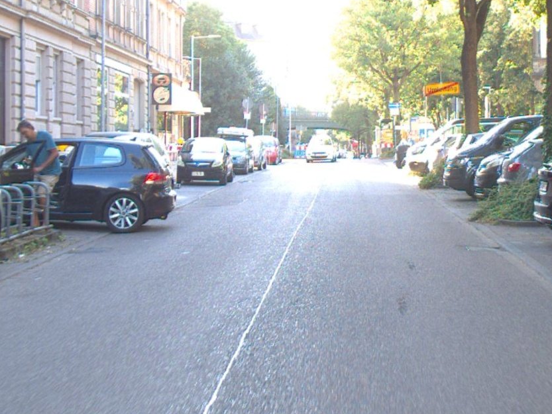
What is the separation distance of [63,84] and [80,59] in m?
2.66

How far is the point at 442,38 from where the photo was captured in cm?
6831

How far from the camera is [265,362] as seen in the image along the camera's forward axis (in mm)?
7316

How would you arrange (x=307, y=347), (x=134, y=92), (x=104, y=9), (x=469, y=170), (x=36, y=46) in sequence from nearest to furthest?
(x=307, y=347) < (x=469, y=170) < (x=36, y=46) < (x=104, y=9) < (x=134, y=92)

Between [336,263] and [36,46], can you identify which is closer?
[336,263]

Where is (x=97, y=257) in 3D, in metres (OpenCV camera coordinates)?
(-2.30, 0.62, 14.32)

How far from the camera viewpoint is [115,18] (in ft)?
140

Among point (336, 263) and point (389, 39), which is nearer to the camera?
point (336, 263)

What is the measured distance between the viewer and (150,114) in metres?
50.1

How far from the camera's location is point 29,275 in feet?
42.0

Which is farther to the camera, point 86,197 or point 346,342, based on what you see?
point 86,197

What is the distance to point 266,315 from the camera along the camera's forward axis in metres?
9.23

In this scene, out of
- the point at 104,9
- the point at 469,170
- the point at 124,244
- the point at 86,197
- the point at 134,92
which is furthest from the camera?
the point at 134,92

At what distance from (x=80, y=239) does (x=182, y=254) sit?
3126mm

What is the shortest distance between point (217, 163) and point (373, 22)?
37158mm

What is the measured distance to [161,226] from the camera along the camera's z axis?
747 inches

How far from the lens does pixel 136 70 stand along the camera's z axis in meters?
47.1

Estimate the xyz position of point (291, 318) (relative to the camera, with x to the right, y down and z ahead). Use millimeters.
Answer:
(140, 887, 9017)

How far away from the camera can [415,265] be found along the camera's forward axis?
12.7 metres

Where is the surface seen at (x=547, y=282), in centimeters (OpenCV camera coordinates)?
(290, 77, 1128)

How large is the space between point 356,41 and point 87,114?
115ft

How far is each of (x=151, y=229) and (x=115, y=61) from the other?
25469mm

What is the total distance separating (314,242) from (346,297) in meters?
5.00
